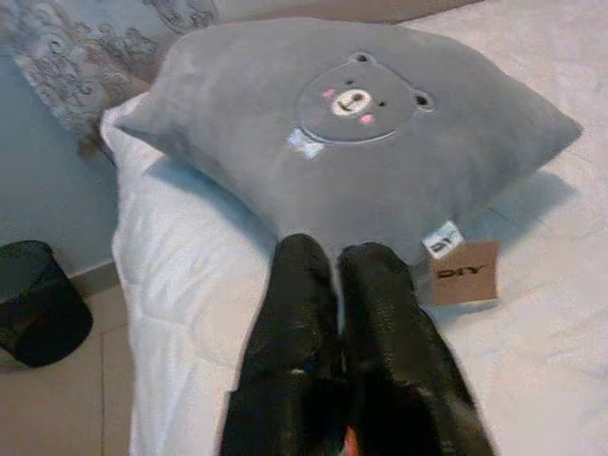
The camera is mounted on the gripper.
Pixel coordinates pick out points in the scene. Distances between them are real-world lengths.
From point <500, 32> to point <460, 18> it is one hundred sixty millimetres.
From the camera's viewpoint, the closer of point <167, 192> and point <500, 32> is point <167, 192>.
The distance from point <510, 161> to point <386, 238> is one hundred twenty-one millimetres.
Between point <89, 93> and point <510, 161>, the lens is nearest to point <510, 161>.
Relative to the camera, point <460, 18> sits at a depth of nine hundred eleven millimetres.
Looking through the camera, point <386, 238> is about two hundred twenty-three millimetres away.
